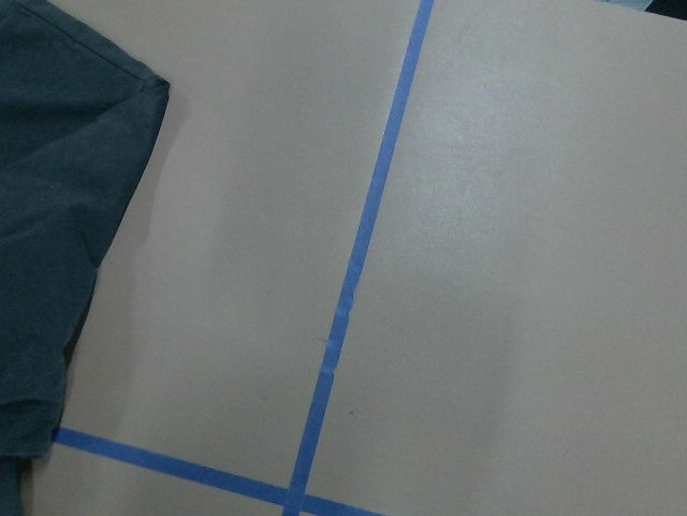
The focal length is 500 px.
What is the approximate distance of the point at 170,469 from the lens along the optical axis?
301 millimetres

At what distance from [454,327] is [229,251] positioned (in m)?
0.16

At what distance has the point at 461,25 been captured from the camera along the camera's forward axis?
1.240 feet

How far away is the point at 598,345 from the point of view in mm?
322

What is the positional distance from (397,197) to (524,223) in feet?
0.29

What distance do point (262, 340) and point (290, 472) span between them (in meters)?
0.08

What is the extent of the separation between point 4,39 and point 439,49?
0.32 m

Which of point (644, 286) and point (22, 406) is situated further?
point (644, 286)

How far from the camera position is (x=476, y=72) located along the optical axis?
0.37m

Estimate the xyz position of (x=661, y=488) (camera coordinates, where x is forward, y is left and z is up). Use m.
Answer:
(0.301, -0.193, -0.142)

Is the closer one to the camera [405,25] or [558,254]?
[558,254]

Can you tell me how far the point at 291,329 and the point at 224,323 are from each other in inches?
1.71

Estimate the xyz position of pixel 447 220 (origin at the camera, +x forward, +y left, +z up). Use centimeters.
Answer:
(34.0, -7.0, 2.4)

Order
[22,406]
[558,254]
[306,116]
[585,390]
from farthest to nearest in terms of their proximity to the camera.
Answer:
[306,116] > [558,254] > [585,390] > [22,406]

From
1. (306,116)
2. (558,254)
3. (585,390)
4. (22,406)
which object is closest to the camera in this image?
(22,406)

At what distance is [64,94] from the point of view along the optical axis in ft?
1.18

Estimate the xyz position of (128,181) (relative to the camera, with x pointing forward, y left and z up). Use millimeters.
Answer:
(342, 149, 52)

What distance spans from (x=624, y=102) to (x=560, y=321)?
17.3 cm

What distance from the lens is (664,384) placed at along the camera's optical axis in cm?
31.6

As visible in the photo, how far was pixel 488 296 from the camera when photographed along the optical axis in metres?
0.33

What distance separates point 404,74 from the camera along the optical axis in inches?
14.45

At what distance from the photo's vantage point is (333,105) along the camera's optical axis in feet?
1.18
